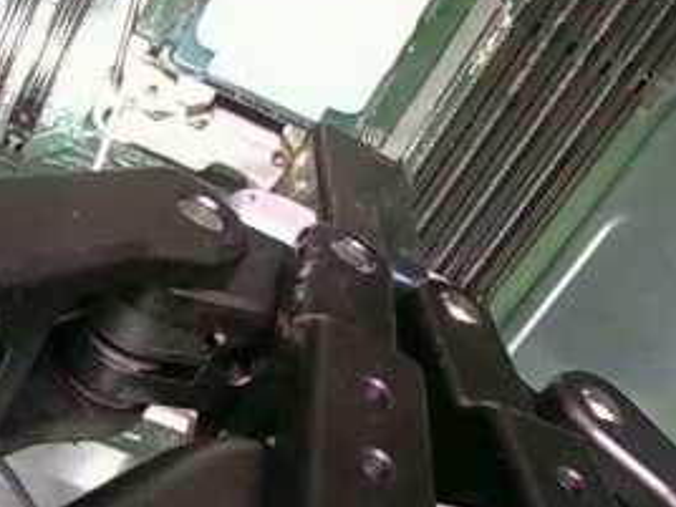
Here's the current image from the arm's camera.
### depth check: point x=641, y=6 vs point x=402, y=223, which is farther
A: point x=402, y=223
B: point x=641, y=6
B: point x=641, y=6

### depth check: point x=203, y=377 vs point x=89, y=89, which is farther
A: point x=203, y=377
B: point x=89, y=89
B: point x=89, y=89

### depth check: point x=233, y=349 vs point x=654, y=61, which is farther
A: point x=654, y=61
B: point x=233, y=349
A: point x=654, y=61

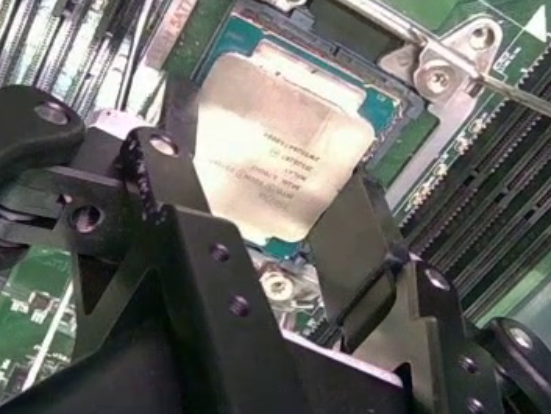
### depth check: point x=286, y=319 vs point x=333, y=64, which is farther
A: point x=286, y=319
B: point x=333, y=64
A: point x=286, y=319

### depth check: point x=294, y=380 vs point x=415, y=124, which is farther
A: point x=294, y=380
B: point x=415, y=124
B: point x=415, y=124

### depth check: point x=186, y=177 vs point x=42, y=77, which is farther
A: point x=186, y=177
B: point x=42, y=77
B: point x=42, y=77

